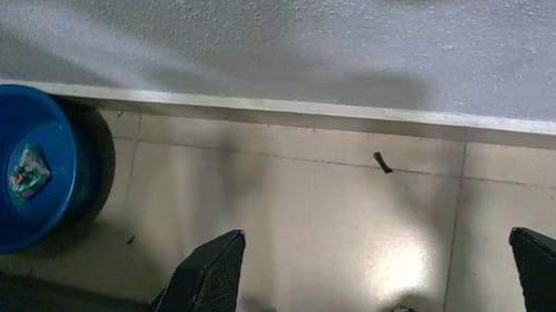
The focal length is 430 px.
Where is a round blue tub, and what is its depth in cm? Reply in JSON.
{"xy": [19, 225], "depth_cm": 82.9}
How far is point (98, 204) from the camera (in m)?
0.826
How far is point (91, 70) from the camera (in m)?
0.615
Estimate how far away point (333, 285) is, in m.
0.705
